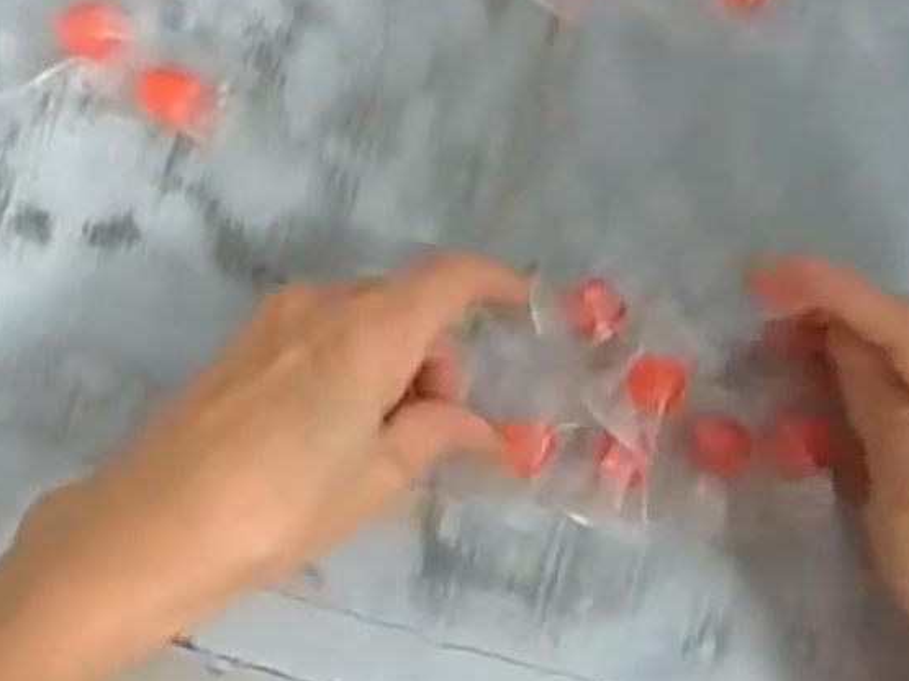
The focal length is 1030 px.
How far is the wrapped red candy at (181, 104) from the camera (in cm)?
36.8
